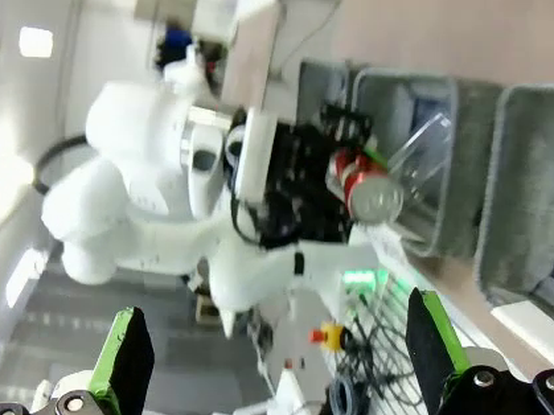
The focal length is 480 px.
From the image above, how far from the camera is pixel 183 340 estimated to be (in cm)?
478.7

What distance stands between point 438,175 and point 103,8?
18.428 feet

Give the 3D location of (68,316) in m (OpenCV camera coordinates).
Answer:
(-2.148, 1.134, 4.549)

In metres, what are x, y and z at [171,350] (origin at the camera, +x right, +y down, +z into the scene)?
(-1.055, 1.443, 4.595)

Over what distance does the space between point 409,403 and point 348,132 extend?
627mm

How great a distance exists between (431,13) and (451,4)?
0.06 m

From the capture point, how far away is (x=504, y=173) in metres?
0.43

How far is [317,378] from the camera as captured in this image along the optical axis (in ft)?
10.15

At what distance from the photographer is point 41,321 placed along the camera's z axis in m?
4.33

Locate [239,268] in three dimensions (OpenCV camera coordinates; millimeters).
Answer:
(-78, 131, 1010)

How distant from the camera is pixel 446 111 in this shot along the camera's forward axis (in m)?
0.65

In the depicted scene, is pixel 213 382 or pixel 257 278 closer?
pixel 257 278

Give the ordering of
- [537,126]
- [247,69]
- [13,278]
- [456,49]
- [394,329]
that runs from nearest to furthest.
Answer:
[537,126] < [456,49] < [394,329] < [247,69] < [13,278]

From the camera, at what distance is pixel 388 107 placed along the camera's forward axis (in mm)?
748

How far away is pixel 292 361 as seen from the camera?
11.919 feet

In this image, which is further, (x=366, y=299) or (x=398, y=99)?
(x=366, y=299)

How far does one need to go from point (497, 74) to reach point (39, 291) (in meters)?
5.20

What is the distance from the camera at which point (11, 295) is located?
4114 mm

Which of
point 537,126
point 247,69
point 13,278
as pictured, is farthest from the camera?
point 13,278

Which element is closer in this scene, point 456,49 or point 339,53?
point 456,49

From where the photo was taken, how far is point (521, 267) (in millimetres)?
464

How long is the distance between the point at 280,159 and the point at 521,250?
272mm

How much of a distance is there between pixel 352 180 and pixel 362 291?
66.0cm
